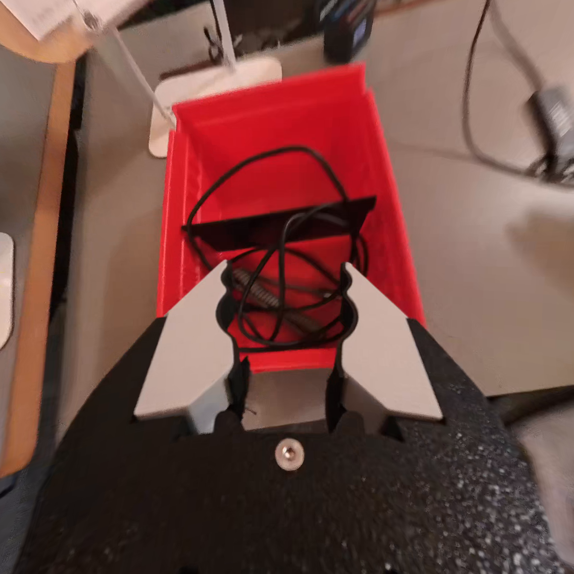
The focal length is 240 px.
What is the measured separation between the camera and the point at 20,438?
0.268m

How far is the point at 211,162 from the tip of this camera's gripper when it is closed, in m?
0.263

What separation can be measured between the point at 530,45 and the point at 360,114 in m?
0.322

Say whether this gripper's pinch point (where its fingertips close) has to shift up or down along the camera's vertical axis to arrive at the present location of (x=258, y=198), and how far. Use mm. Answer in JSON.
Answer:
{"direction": "up", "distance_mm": 111}

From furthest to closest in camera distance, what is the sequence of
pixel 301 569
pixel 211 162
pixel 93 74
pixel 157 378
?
pixel 93 74
pixel 211 162
pixel 157 378
pixel 301 569

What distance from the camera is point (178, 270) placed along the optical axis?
0.240 metres

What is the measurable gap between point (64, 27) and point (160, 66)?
278mm

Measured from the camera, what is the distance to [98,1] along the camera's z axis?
226mm

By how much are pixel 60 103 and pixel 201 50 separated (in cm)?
25.9

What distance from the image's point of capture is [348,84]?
0.258 meters

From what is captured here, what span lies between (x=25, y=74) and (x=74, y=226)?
0.990 ft

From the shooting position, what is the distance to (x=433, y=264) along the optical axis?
28.5 centimetres

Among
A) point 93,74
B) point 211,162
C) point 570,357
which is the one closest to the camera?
point 570,357

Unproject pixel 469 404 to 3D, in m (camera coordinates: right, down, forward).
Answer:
(0.048, 0.031, 0.063)

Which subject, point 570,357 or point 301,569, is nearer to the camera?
point 301,569

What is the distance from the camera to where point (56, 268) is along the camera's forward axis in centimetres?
36.8

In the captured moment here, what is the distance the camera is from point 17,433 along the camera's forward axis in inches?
10.46

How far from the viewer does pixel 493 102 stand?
0.328 m

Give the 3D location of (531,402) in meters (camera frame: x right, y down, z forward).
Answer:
(0.309, 0.146, 0.303)

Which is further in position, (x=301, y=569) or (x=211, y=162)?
(x=211, y=162)

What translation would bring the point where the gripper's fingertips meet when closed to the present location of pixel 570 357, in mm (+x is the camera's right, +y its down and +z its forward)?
(284, 86, 89)

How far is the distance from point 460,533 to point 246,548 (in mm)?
35

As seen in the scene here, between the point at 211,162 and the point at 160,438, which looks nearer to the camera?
the point at 160,438

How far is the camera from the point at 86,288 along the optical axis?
1.145ft

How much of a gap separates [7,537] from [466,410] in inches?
22.53

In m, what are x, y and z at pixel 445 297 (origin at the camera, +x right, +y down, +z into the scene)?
(0.180, 0.011, 0.274)

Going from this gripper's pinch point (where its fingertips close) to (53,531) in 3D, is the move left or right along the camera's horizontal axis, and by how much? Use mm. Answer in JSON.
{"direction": "left", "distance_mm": 41}
